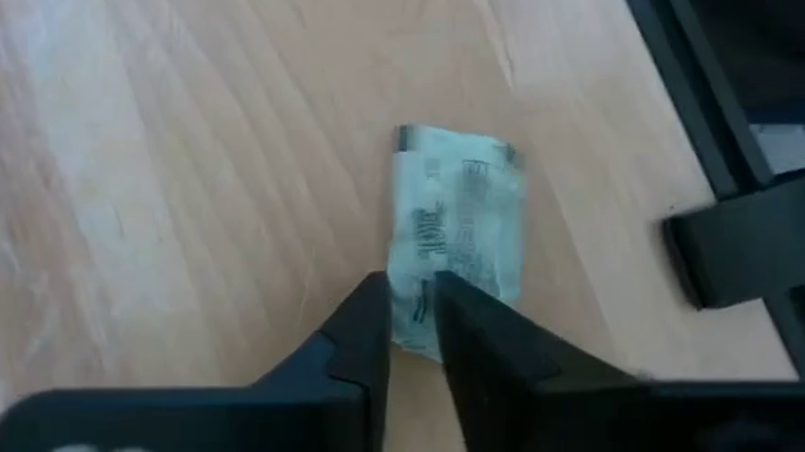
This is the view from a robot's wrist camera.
Hand cam up/down from the gripper's centerline for the black frame rail @ column 695, row 80 ... Up.
gripper advance needed to reach the black frame rail @ column 695, row 80 ... 13 mm.
TCP lateral offset to the black frame rail @ column 695, row 80 ... Right by 68 mm.
